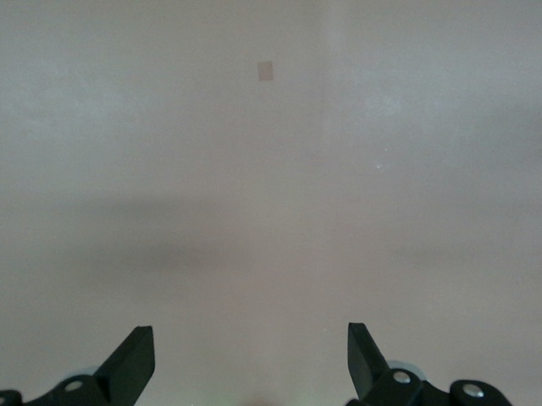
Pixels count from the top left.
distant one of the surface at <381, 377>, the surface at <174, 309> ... The surface at <174, 309>.
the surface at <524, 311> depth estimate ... 611 millimetres.
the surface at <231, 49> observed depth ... 519 millimetres.
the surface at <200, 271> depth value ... 596 millimetres.
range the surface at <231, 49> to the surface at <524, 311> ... 706 millimetres.
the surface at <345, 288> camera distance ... 603 millimetres.
